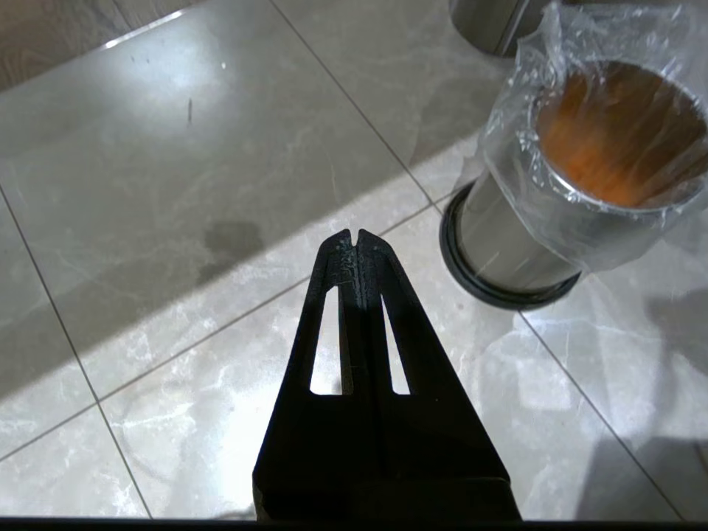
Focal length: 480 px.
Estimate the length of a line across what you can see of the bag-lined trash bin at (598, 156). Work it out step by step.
True size ≈ 23.0 cm
Opposite edges: (492, 111), (707, 204)
Size in pixels = sqrt((707 - 492)^2 + (204 - 111)^2) = 234 px
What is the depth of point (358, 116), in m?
0.886
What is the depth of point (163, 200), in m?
0.817
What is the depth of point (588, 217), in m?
0.478
